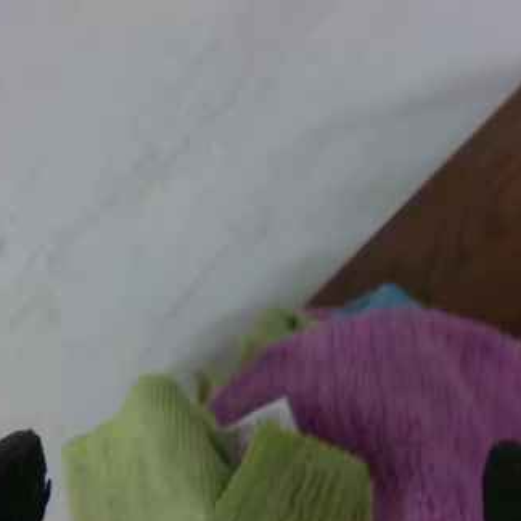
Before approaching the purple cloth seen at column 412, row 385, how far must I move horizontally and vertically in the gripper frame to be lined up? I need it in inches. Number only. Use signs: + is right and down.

2.1, 1.6

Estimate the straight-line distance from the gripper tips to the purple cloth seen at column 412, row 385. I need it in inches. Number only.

4.3

